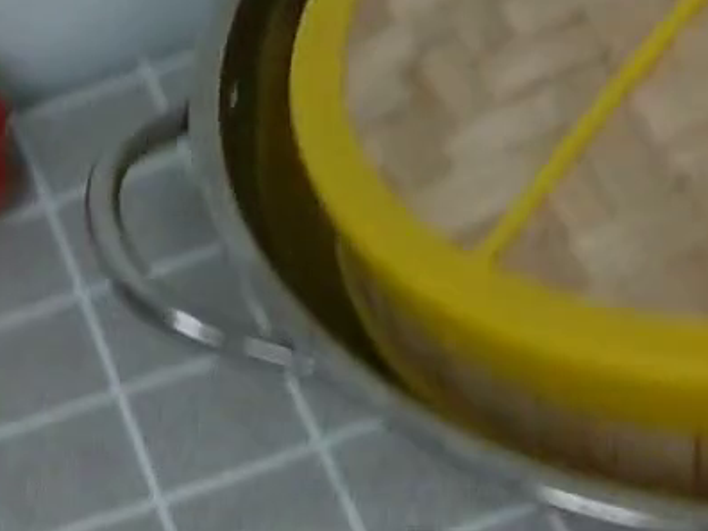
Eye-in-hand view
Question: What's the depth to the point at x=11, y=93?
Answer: That's 20.3 in.

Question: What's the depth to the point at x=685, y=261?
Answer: That's 13.6 in.

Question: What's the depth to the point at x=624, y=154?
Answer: That's 14.2 in.

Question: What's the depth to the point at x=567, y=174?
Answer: That's 14.2 in.

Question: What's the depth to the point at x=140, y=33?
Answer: That's 20.5 in.

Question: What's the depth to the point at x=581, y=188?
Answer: That's 14.2 in.

